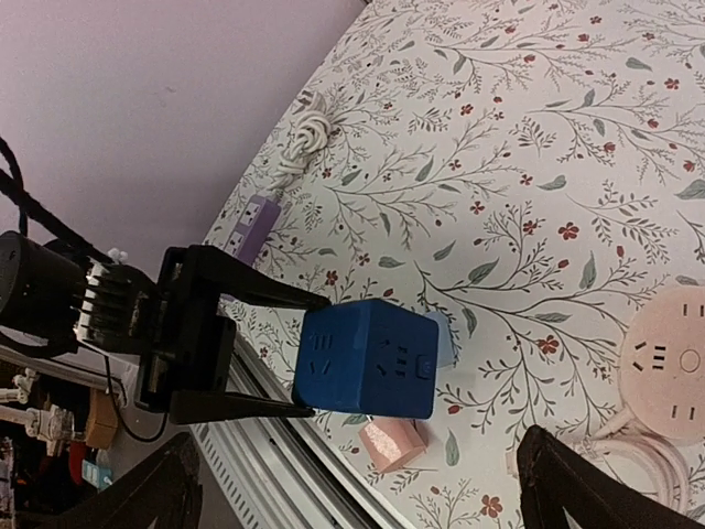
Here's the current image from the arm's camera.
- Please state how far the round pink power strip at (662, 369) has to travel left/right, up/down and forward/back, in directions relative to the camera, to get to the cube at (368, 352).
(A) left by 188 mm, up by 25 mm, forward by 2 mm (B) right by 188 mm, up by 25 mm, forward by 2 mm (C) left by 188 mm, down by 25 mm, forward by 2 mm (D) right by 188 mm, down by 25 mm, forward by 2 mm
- (A)
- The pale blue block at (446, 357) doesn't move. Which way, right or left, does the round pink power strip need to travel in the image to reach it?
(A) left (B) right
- (A)
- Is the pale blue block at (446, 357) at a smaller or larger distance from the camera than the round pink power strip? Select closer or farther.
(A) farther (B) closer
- (A)
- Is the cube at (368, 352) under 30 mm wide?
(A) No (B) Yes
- (A)
